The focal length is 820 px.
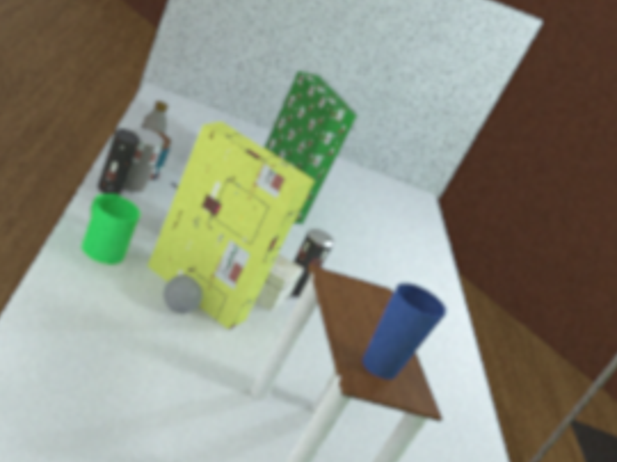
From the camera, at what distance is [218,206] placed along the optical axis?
1361 millimetres

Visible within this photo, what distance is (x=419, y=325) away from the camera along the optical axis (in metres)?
1.00

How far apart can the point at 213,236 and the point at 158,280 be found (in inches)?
5.82

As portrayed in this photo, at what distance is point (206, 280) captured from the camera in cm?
140.6

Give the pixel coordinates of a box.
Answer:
(229,220)

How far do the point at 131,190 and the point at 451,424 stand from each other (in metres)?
0.76

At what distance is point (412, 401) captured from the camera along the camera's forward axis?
1.03 metres

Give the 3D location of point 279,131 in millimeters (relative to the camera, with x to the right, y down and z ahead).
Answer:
(-67, -226, 1891)

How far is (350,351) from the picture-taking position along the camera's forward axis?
3.497 ft

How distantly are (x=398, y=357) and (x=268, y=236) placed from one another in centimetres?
37.6

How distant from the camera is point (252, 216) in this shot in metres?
1.33

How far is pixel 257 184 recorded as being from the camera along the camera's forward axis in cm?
131.5

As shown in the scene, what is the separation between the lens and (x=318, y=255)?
1543mm

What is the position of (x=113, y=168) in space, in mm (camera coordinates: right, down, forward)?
(-383, -125, 1585)

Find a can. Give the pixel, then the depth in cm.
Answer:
(117, 161), 157.7 cm
